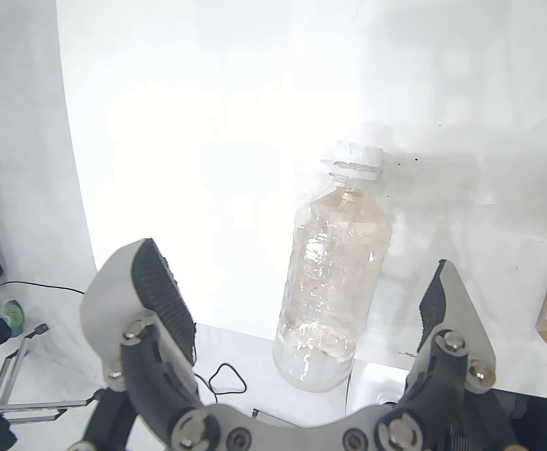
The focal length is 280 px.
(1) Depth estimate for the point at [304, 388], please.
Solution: 7.6 in.
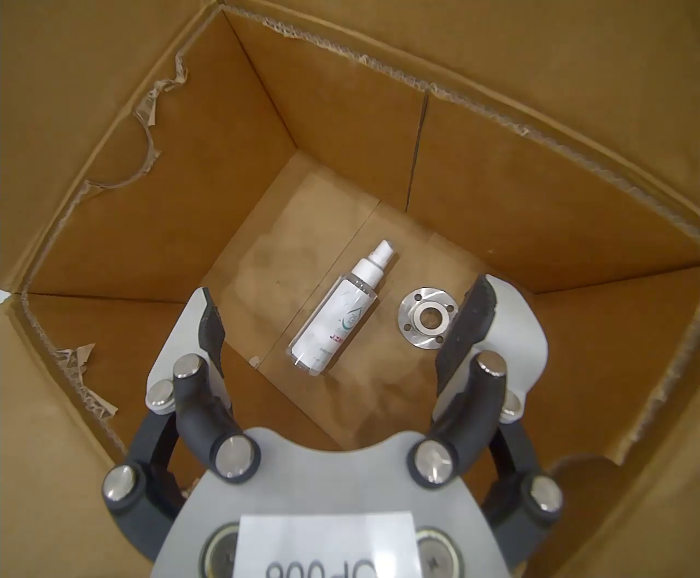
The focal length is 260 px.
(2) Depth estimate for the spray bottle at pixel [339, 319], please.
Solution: 9.1 in.
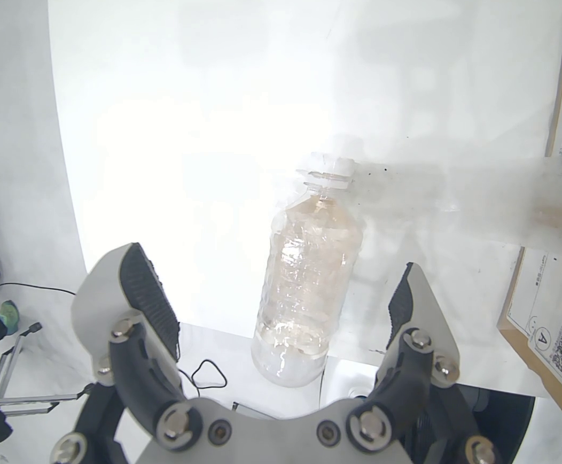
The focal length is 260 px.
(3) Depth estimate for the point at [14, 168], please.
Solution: 42.9 in.
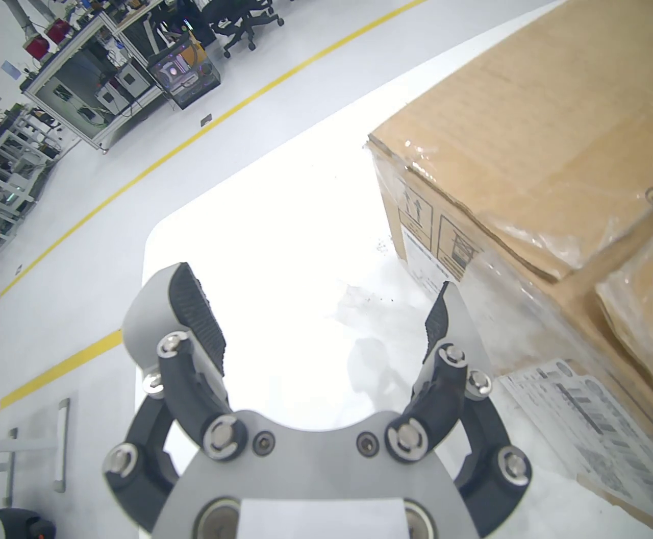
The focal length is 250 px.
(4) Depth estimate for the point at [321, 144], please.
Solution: 15.7 in.
